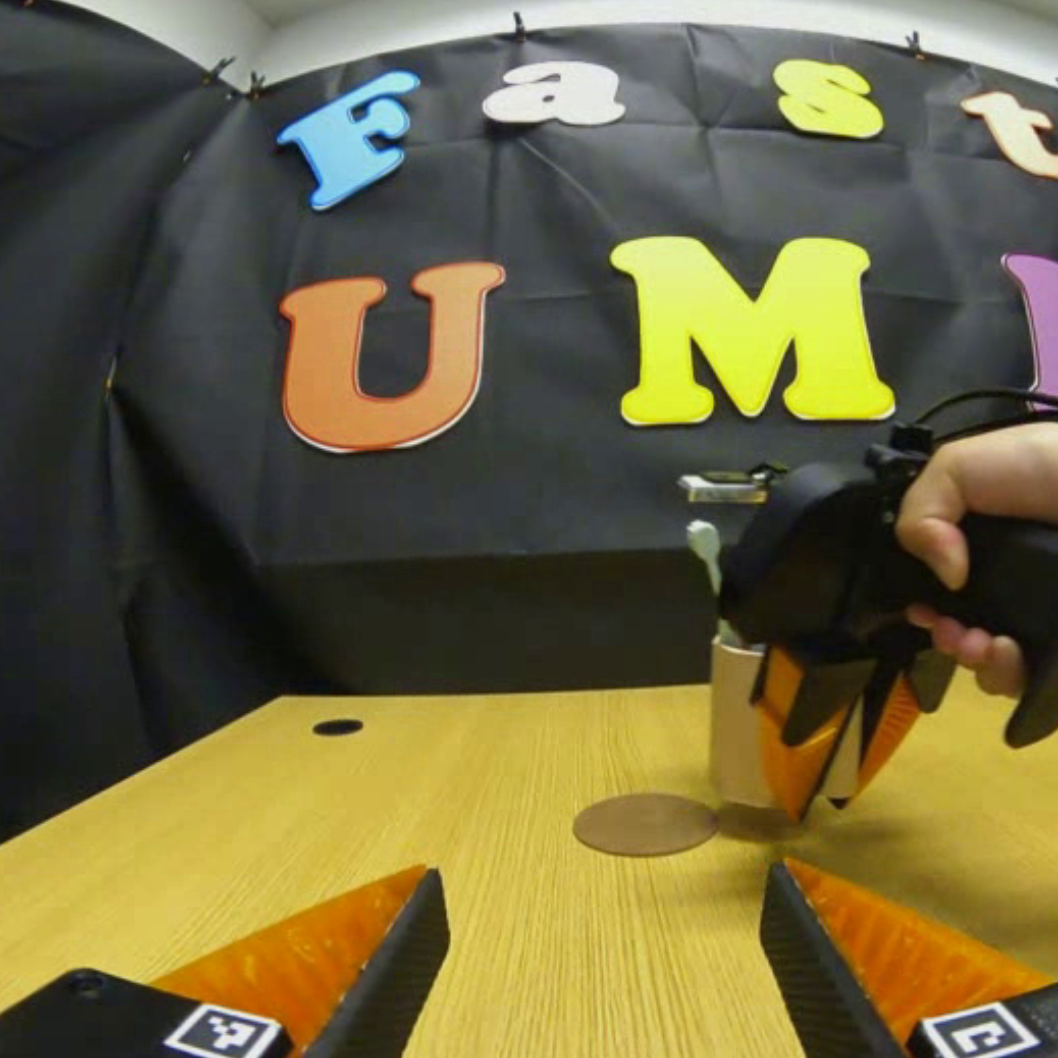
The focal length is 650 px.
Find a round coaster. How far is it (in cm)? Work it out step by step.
Position in the image: (645, 826)
Edges: (573, 824), (716, 824)
Apparent size = 716 - 573 = 143 px
Actual size ≈ 8.9 cm
Depth = focal length · actual size / apparent size = 650 · 8.9 / 143 = 40.5 cm
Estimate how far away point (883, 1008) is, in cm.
8.4
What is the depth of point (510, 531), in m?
0.712
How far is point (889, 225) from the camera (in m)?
0.717
